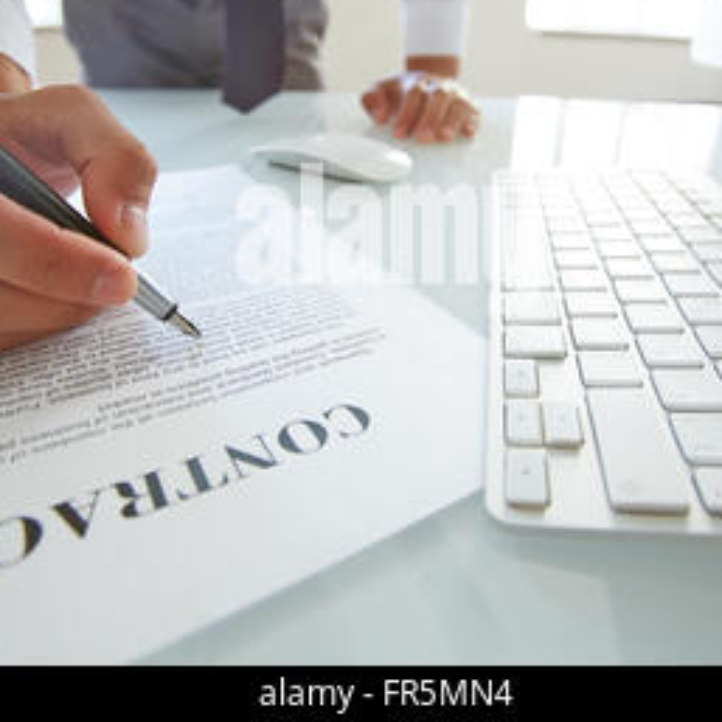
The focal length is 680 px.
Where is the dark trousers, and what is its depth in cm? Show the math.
Location: (175, 23)
Edge pixels: (63, 15), (321, 37)
Span in pixels = sqrt((321 - 63)^2 + (37 - 15)^2) = 259 px
Actual span: about 32.4 cm
Distance from the camera = focal length * actual span / span in pixels = 680 * 32.4 / 259 = 85.1 cm
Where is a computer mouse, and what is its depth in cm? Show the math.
Location: (341, 155)
Edge pixels: (257, 147), (411, 164)
Span in pixels = sqrt((411 - 257)^2 + (164 - 147)^2) = 155 px
Actual span: about 11.4 cm
Distance from the camera = focal length * actual span / span in pixels = 680 * 11.4 / 155 = 50.0 cm
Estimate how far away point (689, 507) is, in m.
0.20
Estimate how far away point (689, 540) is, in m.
0.20
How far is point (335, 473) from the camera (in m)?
0.22
